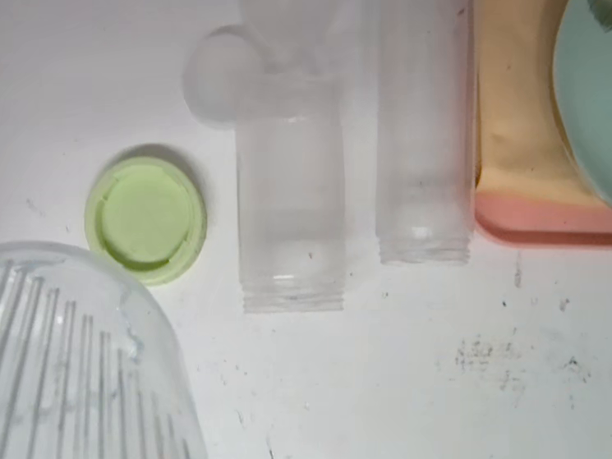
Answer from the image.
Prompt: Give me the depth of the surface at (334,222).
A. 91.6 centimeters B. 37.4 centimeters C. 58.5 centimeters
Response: B.

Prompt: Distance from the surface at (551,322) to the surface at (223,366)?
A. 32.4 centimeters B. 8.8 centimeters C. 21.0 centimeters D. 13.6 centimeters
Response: C.

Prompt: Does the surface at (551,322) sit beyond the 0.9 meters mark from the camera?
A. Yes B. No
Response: B.

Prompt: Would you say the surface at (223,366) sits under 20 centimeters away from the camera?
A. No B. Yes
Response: A.

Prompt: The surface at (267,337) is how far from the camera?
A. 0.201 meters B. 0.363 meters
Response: B.

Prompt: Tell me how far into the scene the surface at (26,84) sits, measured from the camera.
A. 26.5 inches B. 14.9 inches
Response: B.

